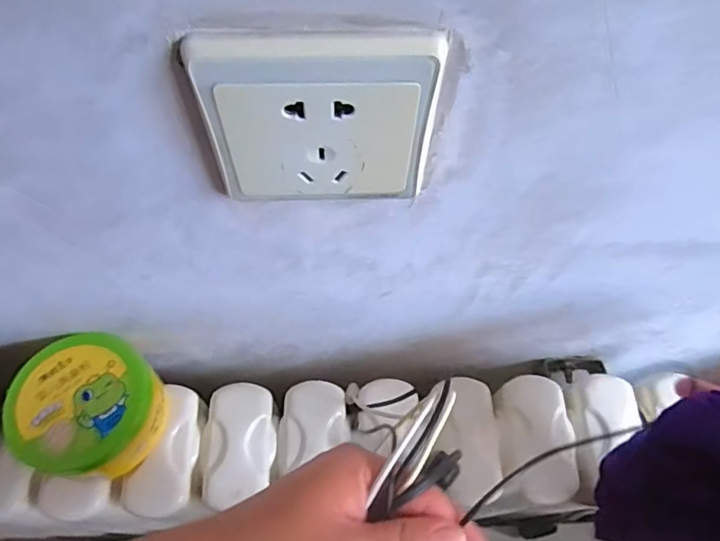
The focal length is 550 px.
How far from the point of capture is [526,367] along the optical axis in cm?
51.5

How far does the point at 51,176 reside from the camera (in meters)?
0.235

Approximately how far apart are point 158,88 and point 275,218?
0.301 feet

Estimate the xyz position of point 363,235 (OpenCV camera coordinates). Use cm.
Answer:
(0.2, -1.9, 29.1)

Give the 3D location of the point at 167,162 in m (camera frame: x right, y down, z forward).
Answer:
(-0.079, -0.045, 0.227)

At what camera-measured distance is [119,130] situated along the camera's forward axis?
8.24 inches

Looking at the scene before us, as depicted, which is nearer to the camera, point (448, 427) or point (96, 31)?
point (96, 31)

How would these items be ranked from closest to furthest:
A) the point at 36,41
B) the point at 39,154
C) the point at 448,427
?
the point at 36,41
the point at 39,154
the point at 448,427

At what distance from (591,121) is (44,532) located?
44.9 centimetres

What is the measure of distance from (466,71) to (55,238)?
21.7 centimetres

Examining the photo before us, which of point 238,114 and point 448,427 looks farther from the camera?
point 448,427

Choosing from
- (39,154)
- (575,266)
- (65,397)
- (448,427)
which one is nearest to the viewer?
(39,154)

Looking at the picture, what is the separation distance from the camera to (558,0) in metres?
0.166

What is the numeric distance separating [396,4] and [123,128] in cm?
11.3

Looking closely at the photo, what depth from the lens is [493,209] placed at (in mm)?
269

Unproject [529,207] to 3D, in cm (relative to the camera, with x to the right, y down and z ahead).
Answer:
(8.3, -3.1, 26.9)

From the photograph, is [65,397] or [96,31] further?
[65,397]

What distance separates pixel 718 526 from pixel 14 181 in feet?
1.375

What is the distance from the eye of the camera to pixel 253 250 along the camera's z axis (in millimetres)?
299

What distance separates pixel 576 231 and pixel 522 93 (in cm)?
11.6

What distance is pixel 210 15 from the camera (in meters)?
0.167

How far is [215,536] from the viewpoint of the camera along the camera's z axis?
0.246 metres

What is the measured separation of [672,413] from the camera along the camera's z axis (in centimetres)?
34.5
